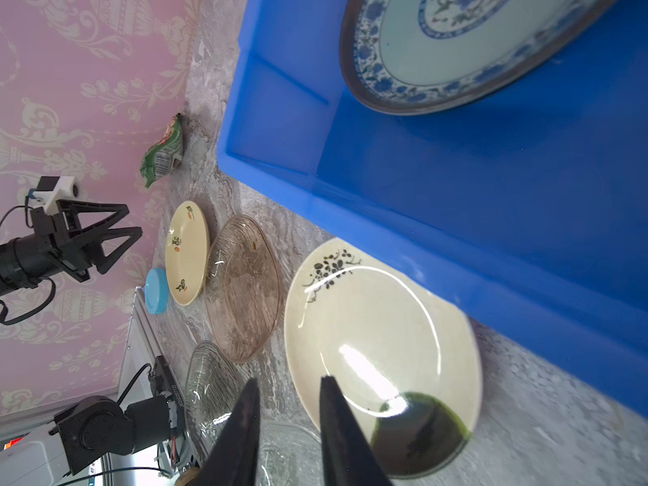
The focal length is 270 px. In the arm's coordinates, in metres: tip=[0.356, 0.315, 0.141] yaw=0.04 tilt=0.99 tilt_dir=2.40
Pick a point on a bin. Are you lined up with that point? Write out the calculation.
Bin: pixel (507, 260)
Going straight down, the gripper lands at: (423, 342)
Error right in the picture ≈ 0.050 m
Error up in the picture ≈ 0.046 m
Picture right, in the arm's axes = (cos(yaw), sin(yaw)) = (cos(0.04), sin(0.04)) = (0.999, 0.040)
Picture up, in the arm's axes = (-sin(yaw), cos(yaw)) = (-0.040, 0.999)
Move = error right × picture right + error up × picture up = 0.050 × (0.999, 0.040) + 0.046 × (-0.040, 0.999) = (0.048, 0.048) m
Goal = tip + move = (0.356, 0.315) + (0.048, 0.048) = (0.404, 0.363) m
Length of the move = √(0.048² + 0.048²) = 0.068 m
Lined up (within 0.02 m)? 0.068 ≥ 0.02, so no
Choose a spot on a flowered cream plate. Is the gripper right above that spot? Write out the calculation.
Flowered cream plate: pixel (382, 336)
Going straight down, the gripper lands at: (423, 342)
Error right in the picture ≈ -0.029 m
Error up in the picture ≈ -0.001 m
Picture right, in the arm's axes = (cos(yaw), sin(yaw)) = (cos(0.04), sin(0.04)) = (0.999, 0.040)
Picture up, in the arm's axes = (-sin(yaw), cos(yaw)) = (-0.040, 0.999)
Move = error right × picture right + error up × picture up = -0.029 × (0.999, 0.040) + (-0.001) × (-0.040, 0.999) = (-0.029, -0.002) m
Goal = tip + move = (0.356, 0.315) + (-0.029, -0.002) = (0.327, 0.313) m
Length of the move = √((-0.029)² + (-0.002)²) = 0.029 m
Lined up (within 0.02 m)? 0.029 ≥ 0.02, so no
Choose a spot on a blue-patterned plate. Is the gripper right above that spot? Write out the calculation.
Blue-patterned plate: pixel (465, 45)
Going straight down, the gripper lands at: (423, 342)
Error right in the picture ≈ 0.048 m
Error up in the picture ≈ 0.149 m
Picture right, in the arm's axes = (cos(yaw), sin(yaw)) = (cos(0.04), sin(0.04)) = (0.999, 0.040)
Picture up, in the arm's axes = (-sin(yaw), cos(yaw)) = (-0.040, 0.999)
Move = error right × picture right + error up × picture up = 0.048 × (0.999, 0.040) + 0.149 × (-0.040, 0.999) = (0.042, 0.151) m
Goal = tip + move = (0.356, 0.315) + (0.042, 0.151) = (0.398, 0.466) m
Length of the move = √(0.042² + 0.151²) = 0.157 m
Lined up (within 0.02 m)? 0.157 ≥ 0.02, so no
